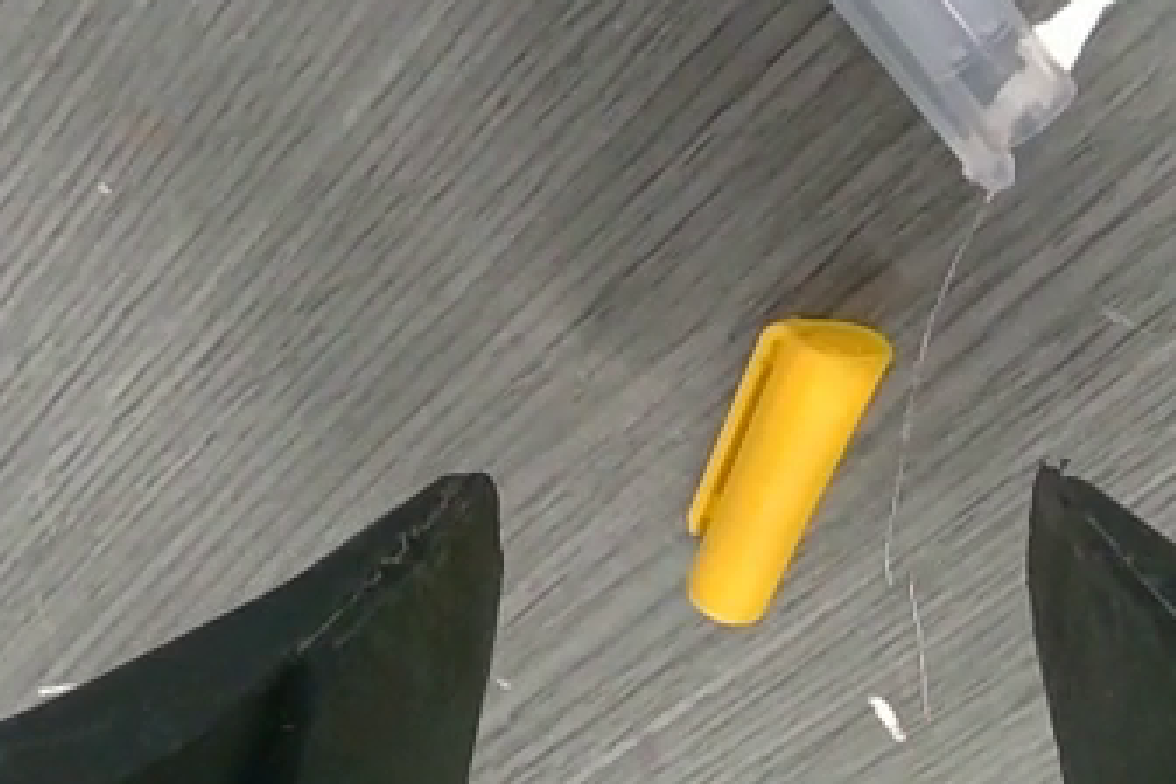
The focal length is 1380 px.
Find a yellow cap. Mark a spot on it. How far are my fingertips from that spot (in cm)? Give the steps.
Where the fingertips would meet: pixel (752, 499), depth ≈ 14.9 cm
Yellow cap: pixel (785, 470), depth ≈ 16.1 cm
Ahead = object depth − fingertip depth = 16.1 − 14.9 = 1.2 cm
Right of the fingertips ≈ 0.4 cm
Down from the fingertips ≈ -0.2 cm
Distance = √(ahead² + right² + down²) = √(1.2² + 0.4² + (-0.2)²) = 1.3 cm
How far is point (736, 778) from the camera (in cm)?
19.4
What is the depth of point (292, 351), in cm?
17.6
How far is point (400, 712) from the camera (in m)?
0.11
